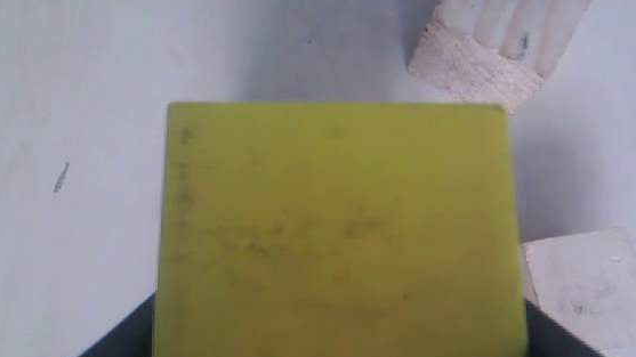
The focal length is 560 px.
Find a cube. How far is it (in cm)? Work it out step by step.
Position in the image: (337, 273)
Opposite edges: (159, 284), (521, 284)
Size in pixels = 521 - 159 = 362 px
True size ≈ 5.8 cm
Depth = focal length · true size / size in pixels = 560 · 5.8 / 362 = 9.0 cm
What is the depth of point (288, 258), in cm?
8.9
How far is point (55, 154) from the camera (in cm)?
24.4
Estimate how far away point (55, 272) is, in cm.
23.1
